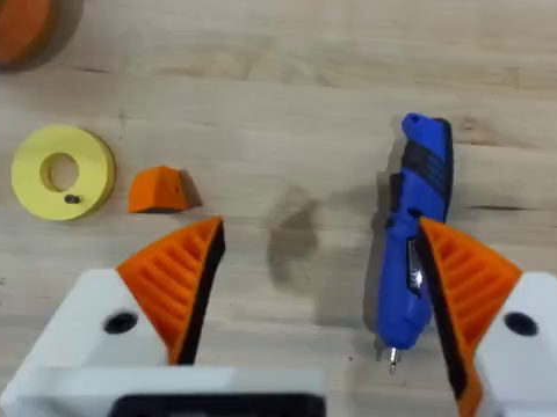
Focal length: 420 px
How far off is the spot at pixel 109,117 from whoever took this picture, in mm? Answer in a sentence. Along the camera's viewing axis, the spot at pixel 109,117 is 419 millimetres out.
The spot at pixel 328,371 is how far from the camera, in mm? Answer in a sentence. The picture puts the spot at pixel 328,371 at a depth of 400 millimetres.
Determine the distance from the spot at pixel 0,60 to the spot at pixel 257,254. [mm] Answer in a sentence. In the real scene, the spot at pixel 0,60 and the spot at pixel 257,254 are separated by 291 millimetres, point to point.
